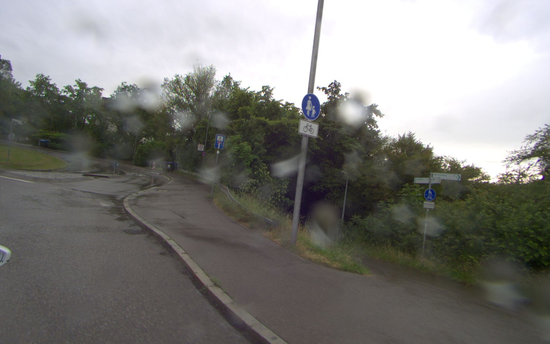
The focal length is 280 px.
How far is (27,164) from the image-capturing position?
24.2 meters

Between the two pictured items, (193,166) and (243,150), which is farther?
(193,166)

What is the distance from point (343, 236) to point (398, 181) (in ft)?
14.1

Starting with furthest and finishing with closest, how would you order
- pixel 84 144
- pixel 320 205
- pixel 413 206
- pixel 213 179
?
pixel 84 144, pixel 213 179, pixel 320 205, pixel 413 206

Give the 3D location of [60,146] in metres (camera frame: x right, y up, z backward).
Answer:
(-42.70, 6.27, -55.95)

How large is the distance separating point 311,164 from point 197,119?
25.8 m

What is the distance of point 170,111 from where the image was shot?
3663 centimetres

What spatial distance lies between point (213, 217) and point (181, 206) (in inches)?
76.7

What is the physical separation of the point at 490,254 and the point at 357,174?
7750 millimetres

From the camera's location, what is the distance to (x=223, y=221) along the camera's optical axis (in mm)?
8383

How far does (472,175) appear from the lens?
1466 cm

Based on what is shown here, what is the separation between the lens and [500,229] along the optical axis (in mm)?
7960

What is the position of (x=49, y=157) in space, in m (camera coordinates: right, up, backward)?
(-29.69, 2.82, -37.12)

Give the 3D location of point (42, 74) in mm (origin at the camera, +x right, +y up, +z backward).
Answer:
(-51686, 22341, -62557)

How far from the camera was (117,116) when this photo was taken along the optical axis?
53095mm

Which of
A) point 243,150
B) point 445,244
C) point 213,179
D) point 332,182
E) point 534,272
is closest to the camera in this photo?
point 534,272

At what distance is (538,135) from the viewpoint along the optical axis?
41.9ft

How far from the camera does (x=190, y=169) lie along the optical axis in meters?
37.2

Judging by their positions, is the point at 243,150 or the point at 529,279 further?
the point at 243,150

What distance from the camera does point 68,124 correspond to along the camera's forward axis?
7284 cm

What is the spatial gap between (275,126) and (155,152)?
36935mm

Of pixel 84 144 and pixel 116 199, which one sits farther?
pixel 84 144

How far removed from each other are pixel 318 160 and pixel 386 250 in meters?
9.09
